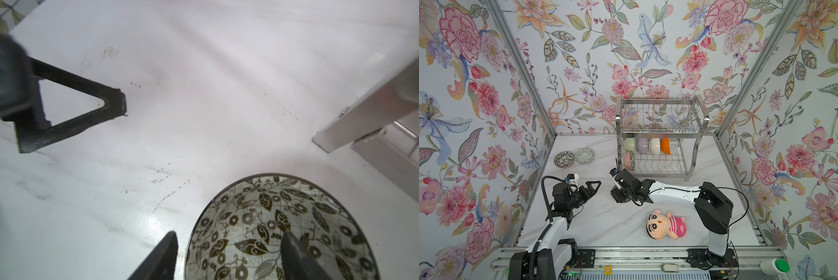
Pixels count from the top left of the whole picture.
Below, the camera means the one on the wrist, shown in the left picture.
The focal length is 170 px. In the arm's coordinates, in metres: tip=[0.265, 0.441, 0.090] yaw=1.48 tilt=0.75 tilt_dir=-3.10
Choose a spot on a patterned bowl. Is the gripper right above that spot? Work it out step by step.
Patterned bowl: pixel (267, 204)
Where the gripper would land: (234, 223)
Gap right in the picture ≈ 0.029 m
Gap up in the picture ≈ 0.015 m
Picture right, in the arm's axes = (cos(yaw), sin(yaw)) = (cos(1.48), sin(1.48)) = (0.091, 0.996)
Picture up, in the arm's axes = (-sin(yaw), cos(yaw)) = (-0.996, 0.091)
Move = gap right · picture right + gap up · picture up = 0.029 · (0.091, 0.996) + 0.015 · (-0.996, 0.091) = (-0.012, 0.030) m
Target = tip + move = (0.265, 0.441) + (-0.012, 0.030) = (0.253, 0.471) m
Length of the move = √((-0.012)² + 0.030²) = 0.032 m
Lined up (within 0.02 m)? 0.032 ≥ 0.02, so no
